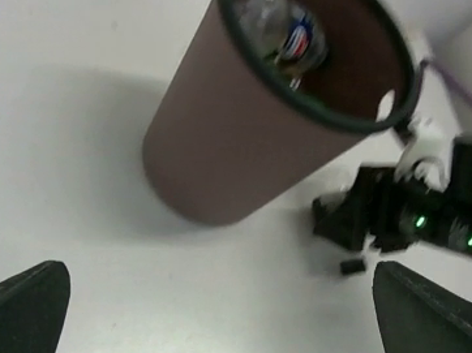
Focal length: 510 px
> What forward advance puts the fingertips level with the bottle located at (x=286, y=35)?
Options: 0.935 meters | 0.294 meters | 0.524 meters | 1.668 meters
0.294 meters
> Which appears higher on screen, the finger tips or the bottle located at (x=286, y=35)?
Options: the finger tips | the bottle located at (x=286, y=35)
the bottle located at (x=286, y=35)
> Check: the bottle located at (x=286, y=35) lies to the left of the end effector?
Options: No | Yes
No
